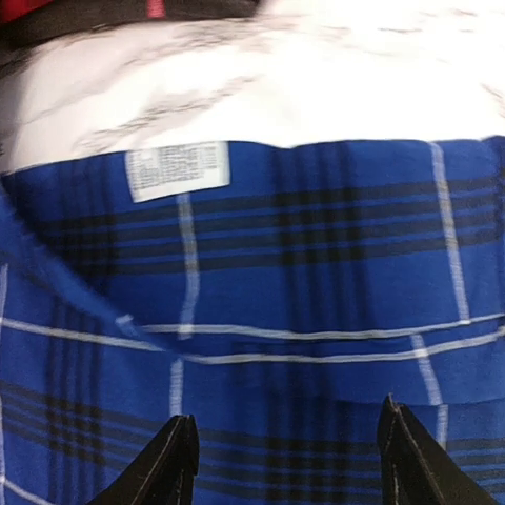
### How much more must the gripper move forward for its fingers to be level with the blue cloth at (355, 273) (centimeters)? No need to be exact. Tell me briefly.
Approximately 8 centimeters.

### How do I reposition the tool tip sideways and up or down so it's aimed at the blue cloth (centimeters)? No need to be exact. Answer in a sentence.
Shift it 4 centimeters to the right and 1 centimeter up.

